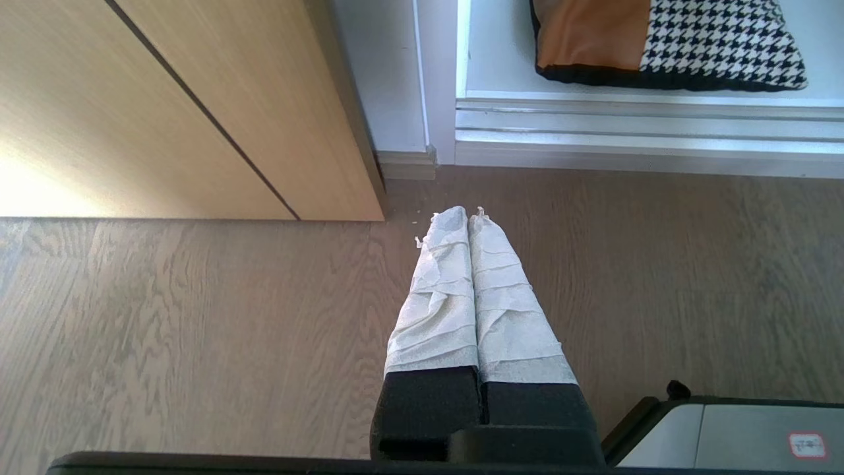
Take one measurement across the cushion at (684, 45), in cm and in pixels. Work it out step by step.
Physical size ≈ 40.0 cm
Edges: (535, 45), (797, 45)
Size in the image = 797 − 535 = 262 px
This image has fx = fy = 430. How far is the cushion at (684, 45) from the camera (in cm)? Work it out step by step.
Distance from the camera = focal length × physical size / size in the image = 430 × 40.0 / 262 = 65.6 cm
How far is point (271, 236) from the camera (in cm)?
78.1
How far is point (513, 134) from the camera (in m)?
0.767
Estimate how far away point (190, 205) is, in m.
0.720
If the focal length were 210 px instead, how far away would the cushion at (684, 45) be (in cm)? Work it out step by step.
Distance from the camera = focal length × physical size / size in the image = 210 × 40.0 / 262 = 32.1 cm
